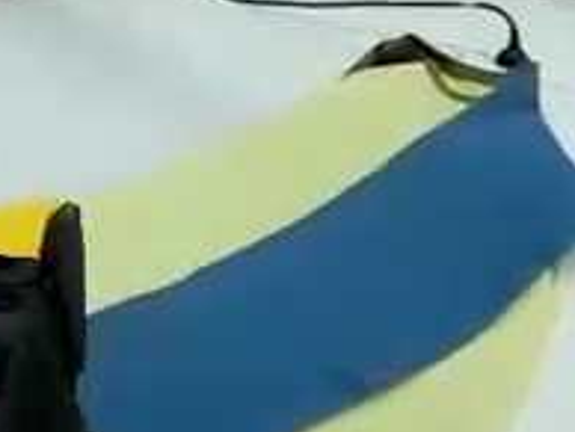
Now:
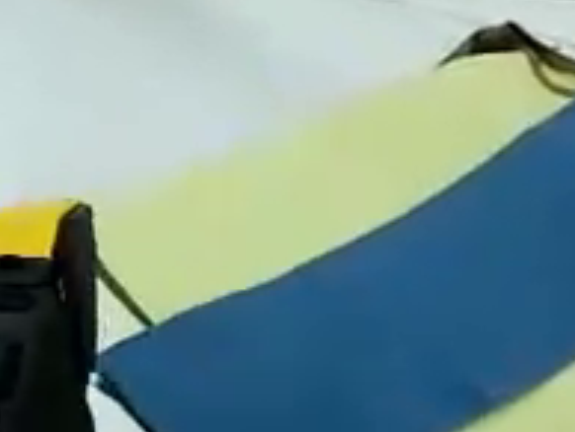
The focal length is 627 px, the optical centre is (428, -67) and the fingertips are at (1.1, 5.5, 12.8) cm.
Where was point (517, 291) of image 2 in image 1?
[403, 286]
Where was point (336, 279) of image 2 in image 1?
[236, 279]
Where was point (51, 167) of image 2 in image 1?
out of view
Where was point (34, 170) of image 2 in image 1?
out of view
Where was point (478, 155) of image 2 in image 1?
[375, 160]
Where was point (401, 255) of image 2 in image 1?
[299, 256]
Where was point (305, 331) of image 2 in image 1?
[206, 328]
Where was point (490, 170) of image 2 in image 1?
[385, 174]
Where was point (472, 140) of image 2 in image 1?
[370, 147]
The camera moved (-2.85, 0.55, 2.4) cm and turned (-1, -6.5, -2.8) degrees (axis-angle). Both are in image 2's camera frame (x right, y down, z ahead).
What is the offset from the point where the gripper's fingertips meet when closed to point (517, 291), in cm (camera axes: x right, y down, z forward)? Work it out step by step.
Match in image 1: (403, 286)
Lens distortion: too large to triangulate
Depth: about 23.5 cm
Right of the camera: about 3.8 cm
Down from the camera: about 15.4 cm
From the fingertips = (right, down, depth) - fingertips = (3.8, 15.4, 23.5) - (1.1, 5.5, 12.8) = (2.7, 9.9, 10.7) cm
Would the fingertips close on that exact spot? no
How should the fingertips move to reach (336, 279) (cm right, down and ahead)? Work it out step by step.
Match in image 1: (236, 279)
Lens distortion: too large to triangulate
Depth: about 22.6 cm
Right of the camera: about -3.8 cm
Down from the camera: about 14.2 cm
From the fingertips = (right, down, depth) - fingertips = (-3.8, 14.2, 22.6) - (1.1, 5.5, 12.8) = (-4.9, 8.7, 9.8) cm
Would the fingertips close on that exact spot? no
